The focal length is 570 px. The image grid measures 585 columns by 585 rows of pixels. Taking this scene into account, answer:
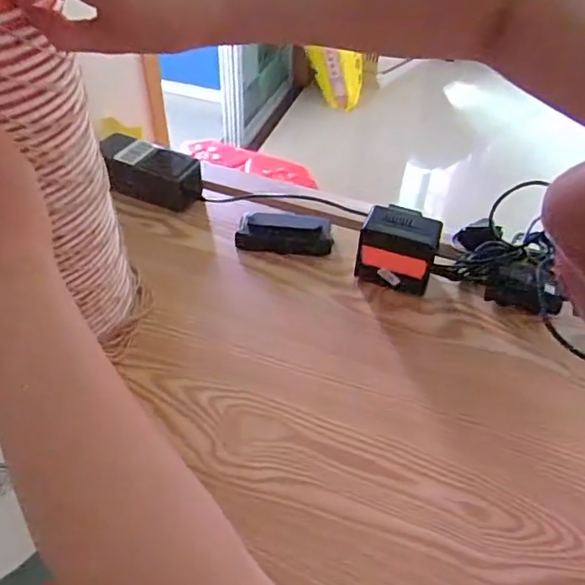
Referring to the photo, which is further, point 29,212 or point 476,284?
point 476,284

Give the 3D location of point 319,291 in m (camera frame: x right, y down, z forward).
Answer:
(0.029, -0.001, 0.608)

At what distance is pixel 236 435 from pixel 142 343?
137mm

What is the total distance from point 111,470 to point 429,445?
0.995 ft

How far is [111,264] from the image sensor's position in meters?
0.52

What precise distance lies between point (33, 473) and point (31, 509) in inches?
0.60

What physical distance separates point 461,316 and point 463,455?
15.9 centimetres

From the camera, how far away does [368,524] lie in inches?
17.06

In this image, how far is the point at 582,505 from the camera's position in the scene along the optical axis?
44.8 cm

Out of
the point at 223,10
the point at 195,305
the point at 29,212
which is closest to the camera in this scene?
the point at 29,212

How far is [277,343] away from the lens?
0.56 m

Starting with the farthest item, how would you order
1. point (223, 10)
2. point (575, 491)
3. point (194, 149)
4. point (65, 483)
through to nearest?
point (194, 149), point (575, 491), point (223, 10), point (65, 483)

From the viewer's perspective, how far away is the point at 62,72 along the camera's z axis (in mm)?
385

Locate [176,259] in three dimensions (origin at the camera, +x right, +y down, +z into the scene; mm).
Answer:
(-129, -36, 629)

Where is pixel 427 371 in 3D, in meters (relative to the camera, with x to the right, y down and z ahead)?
(0.128, 0.075, 0.539)

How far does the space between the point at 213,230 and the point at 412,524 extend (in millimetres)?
386

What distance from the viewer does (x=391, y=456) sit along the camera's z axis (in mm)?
474

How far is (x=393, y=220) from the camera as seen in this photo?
57.6 cm

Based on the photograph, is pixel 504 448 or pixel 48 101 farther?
pixel 504 448

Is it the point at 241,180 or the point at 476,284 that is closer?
the point at 476,284

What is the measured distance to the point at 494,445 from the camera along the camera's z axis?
486mm

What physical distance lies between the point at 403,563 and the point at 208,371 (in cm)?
23.0

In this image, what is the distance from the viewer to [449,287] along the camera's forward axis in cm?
62.3
